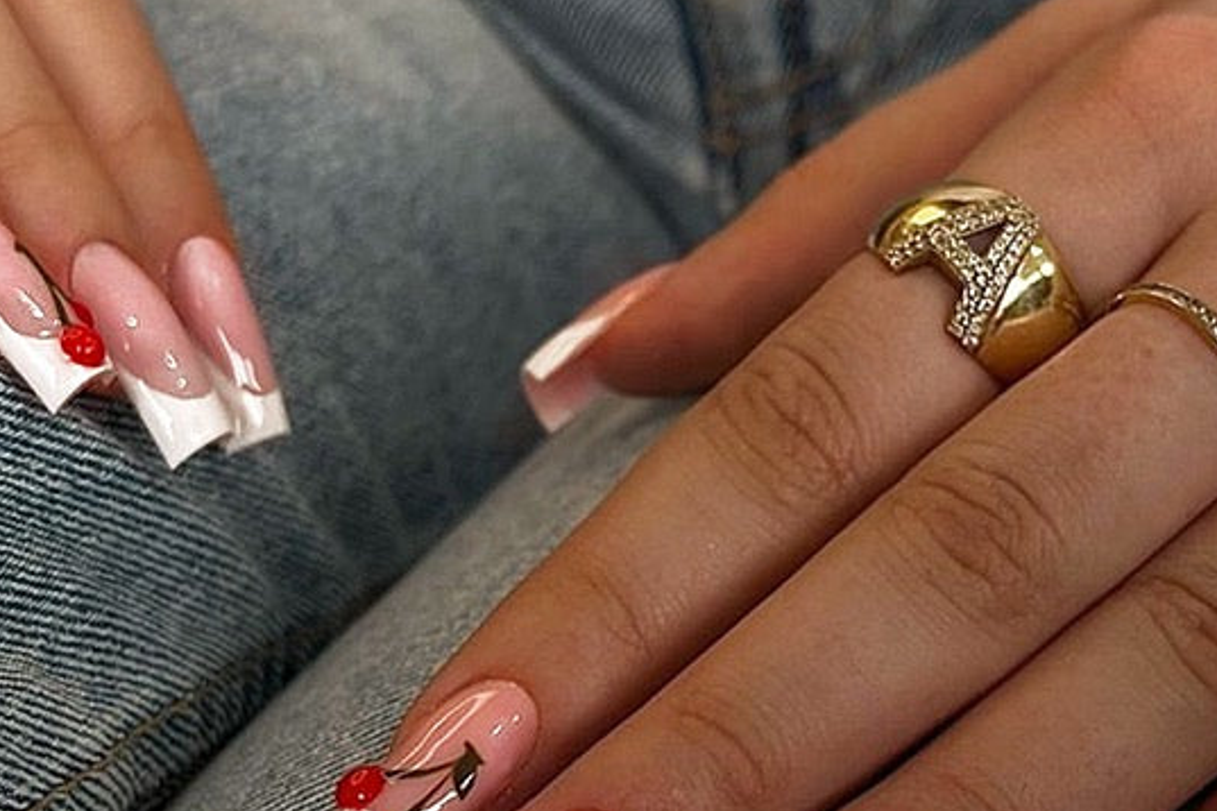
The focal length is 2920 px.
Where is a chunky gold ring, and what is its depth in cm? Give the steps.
Position in the image: (986, 272)
Opposite edges: (916, 195), (1059, 347)
Size in pixels = √((1059 - 916)² + (347 - 195)²) = 209 px
Physical size ≈ 2.0 cm
Depth = focal length × physical size / size in pixels = 2920 × 2.0 / 209 = 27.9 cm
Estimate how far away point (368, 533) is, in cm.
33.2
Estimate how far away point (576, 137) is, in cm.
40.0
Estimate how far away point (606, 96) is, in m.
0.41
